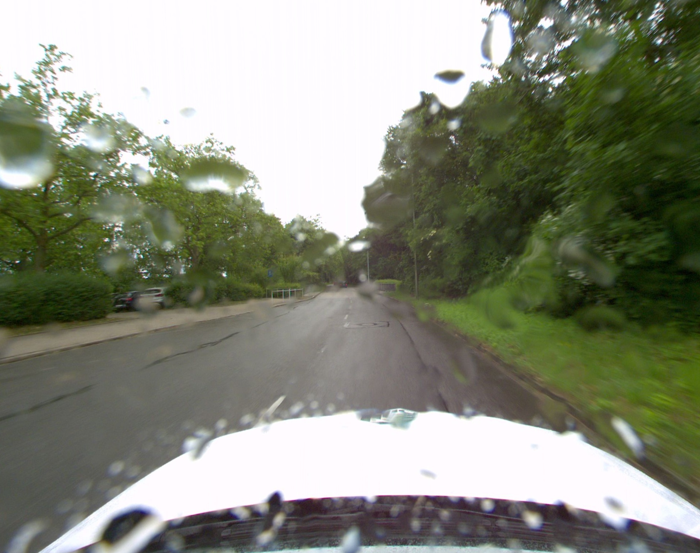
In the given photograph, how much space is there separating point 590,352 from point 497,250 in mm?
10705

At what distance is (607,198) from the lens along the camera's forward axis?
6.62 metres

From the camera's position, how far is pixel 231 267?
1375 inches

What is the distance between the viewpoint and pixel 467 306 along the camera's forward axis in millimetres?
14104

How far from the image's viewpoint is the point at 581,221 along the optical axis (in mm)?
6377

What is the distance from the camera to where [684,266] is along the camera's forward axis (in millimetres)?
5546

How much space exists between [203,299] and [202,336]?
14.6 meters

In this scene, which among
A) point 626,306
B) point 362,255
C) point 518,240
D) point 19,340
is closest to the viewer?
point 626,306

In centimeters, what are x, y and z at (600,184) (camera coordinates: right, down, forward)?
(472, -170, 628)

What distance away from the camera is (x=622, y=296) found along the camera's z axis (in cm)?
625

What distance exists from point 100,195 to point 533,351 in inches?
677

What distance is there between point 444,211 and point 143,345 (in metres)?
17.8

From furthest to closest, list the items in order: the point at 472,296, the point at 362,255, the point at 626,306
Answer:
the point at 362,255
the point at 472,296
the point at 626,306

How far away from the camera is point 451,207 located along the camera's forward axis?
67.1ft

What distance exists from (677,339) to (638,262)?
60.9 inches

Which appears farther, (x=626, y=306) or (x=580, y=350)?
(x=626, y=306)

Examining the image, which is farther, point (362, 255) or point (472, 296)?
point (362, 255)

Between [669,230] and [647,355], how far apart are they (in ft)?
7.92

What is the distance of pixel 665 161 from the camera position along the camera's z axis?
5372 millimetres

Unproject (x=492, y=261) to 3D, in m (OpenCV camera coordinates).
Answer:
(6.32, -0.64, 15.21)

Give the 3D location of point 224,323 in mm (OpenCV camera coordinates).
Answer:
(-5203, 1958, 15710)

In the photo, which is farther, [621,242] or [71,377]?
[71,377]

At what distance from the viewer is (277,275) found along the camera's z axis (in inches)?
1592
